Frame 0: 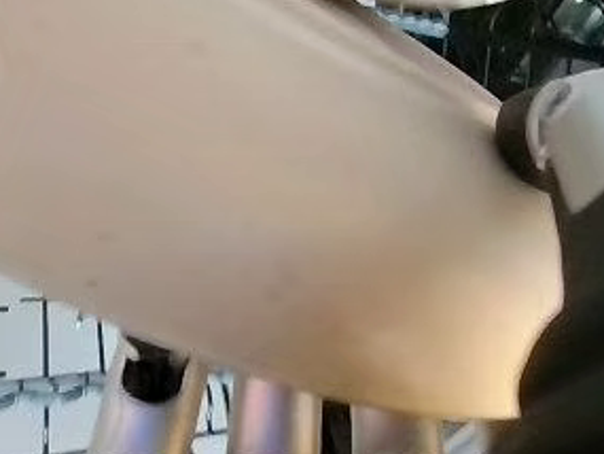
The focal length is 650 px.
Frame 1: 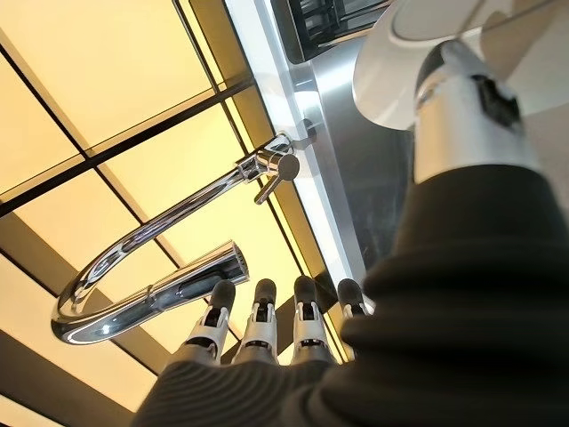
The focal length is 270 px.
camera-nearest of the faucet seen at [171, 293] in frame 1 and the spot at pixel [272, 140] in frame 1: The faucet seen at [171, 293] in frame 1
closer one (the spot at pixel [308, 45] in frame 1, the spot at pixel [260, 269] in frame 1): The spot at pixel [308, 45] in frame 1
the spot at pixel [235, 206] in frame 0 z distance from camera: 8.1 centimetres
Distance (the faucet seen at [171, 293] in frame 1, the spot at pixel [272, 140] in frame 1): 27.9 centimetres
